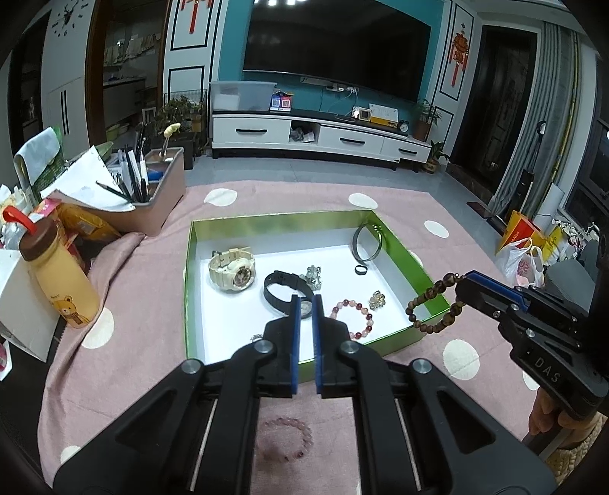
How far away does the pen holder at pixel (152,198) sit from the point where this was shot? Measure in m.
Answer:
0.317
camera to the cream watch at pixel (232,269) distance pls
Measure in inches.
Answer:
10.7
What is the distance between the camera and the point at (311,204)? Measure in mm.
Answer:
493
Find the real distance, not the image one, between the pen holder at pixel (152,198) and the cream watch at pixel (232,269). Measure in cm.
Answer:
19.4
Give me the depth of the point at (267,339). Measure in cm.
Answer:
8.7
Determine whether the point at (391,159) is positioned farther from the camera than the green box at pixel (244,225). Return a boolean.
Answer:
true
